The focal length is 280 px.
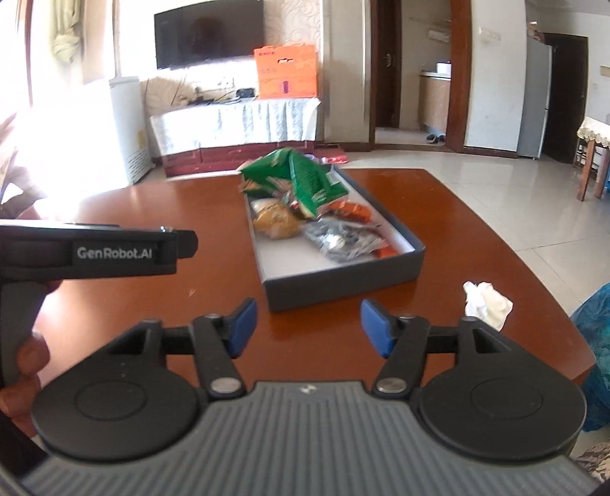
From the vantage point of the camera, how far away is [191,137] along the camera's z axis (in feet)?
6.067

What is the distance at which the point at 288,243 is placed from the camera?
0.342 meters

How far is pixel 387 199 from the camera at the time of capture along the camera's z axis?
0.460 metres

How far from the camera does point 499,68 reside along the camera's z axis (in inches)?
79.95

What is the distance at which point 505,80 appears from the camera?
82.79 inches

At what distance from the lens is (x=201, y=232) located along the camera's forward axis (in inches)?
15.36

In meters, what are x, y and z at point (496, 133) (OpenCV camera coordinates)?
(2.006, -1.113, 2.432)

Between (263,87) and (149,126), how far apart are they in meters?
1.151

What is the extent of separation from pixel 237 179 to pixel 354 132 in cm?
200.8

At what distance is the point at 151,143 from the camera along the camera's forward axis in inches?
84.97

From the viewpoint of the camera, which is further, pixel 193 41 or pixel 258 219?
pixel 193 41

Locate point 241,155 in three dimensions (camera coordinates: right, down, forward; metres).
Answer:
(-0.511, -0.589, 1.974)

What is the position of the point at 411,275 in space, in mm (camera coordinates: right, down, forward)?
(98, 38, 263)

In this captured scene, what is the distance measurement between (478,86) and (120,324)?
3107 mm

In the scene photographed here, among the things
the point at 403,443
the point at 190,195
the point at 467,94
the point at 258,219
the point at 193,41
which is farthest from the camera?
the point at 467,94

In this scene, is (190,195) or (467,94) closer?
(190,195)

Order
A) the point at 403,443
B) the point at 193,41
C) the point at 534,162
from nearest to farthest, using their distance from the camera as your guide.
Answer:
the point at 403,443 < the point at 193,41 < the point at 534,162

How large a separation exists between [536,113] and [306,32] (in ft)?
9.101

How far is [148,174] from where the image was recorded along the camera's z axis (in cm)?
210.0

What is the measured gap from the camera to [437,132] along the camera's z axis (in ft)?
9.996

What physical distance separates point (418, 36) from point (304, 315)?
13.331ft

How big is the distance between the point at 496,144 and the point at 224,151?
2.750 m

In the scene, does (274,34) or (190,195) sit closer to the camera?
(190,195)
